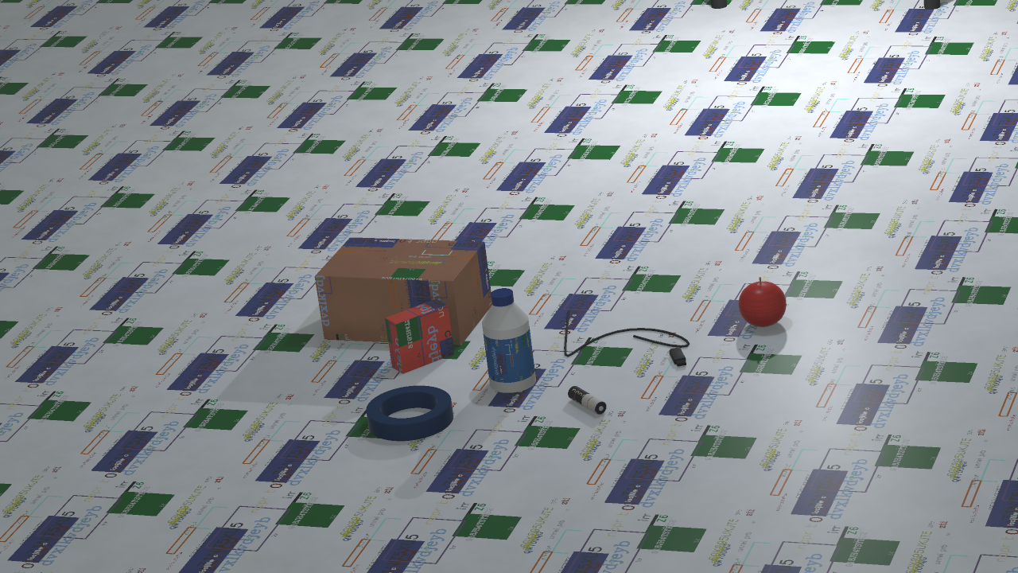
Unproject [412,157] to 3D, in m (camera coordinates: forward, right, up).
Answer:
(4.853, -0.154, 0.207)

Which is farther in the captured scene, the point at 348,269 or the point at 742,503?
the point at 348,269

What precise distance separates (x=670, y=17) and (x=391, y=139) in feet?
2.136

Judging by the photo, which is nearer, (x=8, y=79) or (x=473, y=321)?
(x=473, y=321)

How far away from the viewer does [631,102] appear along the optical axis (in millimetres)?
4963

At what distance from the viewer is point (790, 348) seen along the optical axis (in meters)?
4.056

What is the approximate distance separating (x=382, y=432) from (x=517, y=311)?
0.798 ft

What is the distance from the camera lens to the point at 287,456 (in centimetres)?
393.8

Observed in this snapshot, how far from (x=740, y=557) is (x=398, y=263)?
857 millimetres

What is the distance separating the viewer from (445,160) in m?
4.823

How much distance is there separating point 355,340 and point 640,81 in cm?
100.6

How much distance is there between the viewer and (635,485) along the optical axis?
12.325ft

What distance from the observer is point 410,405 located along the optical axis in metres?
4.023

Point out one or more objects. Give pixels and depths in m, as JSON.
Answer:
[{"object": "battery", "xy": [587, 400], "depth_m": 3.951}]

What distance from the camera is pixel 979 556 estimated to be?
3501mm

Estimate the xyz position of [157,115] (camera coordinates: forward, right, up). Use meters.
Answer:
(5.164, -0.599, 0.290)

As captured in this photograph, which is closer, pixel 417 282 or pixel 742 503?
pixel 742 503

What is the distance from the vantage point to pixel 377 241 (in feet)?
14.110
